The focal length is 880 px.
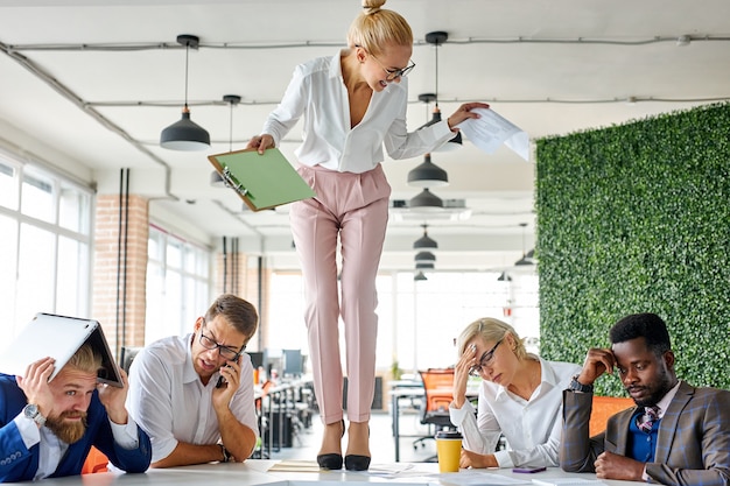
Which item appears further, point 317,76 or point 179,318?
point 179,318

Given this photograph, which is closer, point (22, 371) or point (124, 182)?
point (22, 371)

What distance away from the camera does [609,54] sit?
6.80 m

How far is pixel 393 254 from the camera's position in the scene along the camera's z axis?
17.6 meters

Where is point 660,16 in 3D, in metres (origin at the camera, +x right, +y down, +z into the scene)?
(2.04, -1.56, 6.04)

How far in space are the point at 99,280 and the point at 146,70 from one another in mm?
4438

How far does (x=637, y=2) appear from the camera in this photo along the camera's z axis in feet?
19.1

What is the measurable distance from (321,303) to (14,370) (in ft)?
2.78

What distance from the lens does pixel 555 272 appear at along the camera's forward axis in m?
7.68

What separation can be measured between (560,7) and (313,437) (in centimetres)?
866

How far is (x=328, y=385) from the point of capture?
8.42ft

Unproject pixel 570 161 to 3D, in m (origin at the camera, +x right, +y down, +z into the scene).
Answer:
(1.80, -0.72, 7.67)

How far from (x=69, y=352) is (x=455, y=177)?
8.97 meters

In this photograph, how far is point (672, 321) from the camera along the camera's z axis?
6.67m

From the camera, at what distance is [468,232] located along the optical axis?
16234mm

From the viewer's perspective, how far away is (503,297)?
779 inches

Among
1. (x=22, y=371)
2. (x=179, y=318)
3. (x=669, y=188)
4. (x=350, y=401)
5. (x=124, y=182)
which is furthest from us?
(x=179, y=318)

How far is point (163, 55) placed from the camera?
6.81m

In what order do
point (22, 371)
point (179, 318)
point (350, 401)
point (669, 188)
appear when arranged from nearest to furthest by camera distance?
1. point (22, 371)
2. point (350, 401)
3. point (669, 188)
4. point (179, 318)

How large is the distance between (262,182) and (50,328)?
0.64 metres

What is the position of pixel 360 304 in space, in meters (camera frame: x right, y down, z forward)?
(-0.01, 0.18, 2.54)

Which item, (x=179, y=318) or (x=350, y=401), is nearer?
(x=350, y=401)

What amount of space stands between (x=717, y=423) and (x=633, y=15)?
14.5 feet
